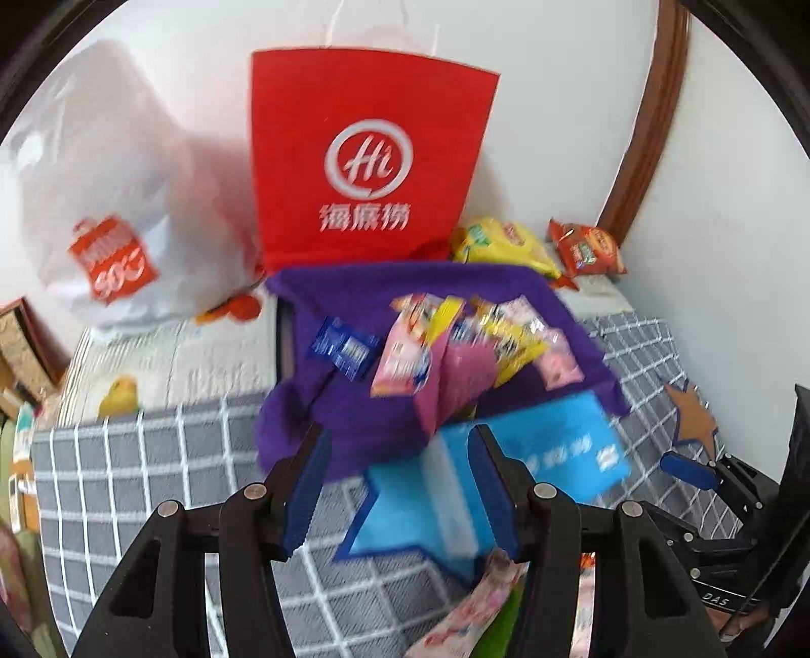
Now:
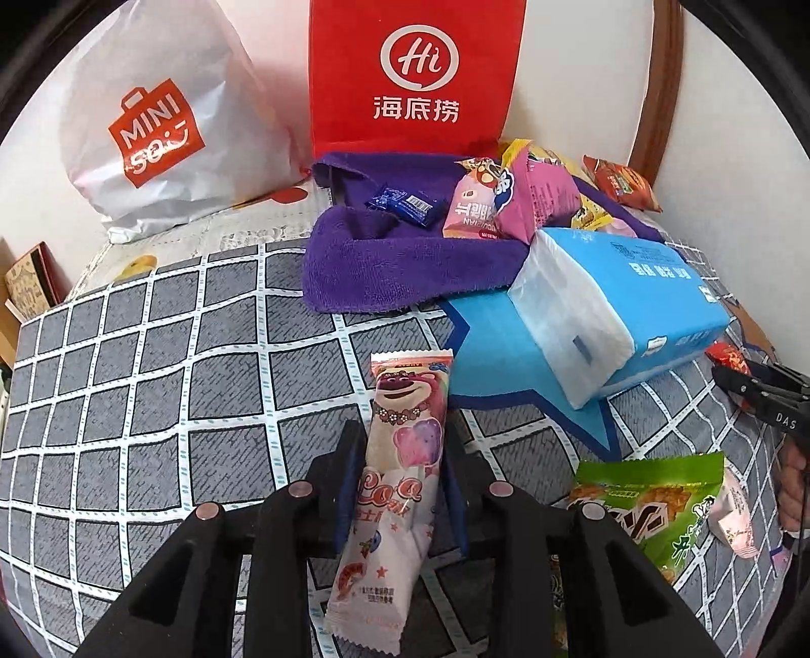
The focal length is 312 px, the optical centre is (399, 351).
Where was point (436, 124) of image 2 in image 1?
[385, 231]
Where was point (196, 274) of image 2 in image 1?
[175, 430]
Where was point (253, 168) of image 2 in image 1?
[209, 286]
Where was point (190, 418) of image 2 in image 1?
hidden
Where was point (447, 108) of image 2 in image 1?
[397, 213]
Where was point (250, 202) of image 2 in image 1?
[210, 315]
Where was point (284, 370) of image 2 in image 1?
hidden
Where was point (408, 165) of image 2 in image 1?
[355, 278]
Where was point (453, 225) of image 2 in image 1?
[382, 380]
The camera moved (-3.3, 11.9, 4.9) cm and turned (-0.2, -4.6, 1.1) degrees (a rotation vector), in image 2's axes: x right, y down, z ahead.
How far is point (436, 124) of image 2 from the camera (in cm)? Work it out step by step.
In image 1: (385, 231)
Lens distortion: too large to triangulate
Estimated depth: about 27.9 cm
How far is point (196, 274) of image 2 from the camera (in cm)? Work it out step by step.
In image 1: (175, 430)
Lens distortion: too large to triangulate
Estimated depth: about 17.3 cm
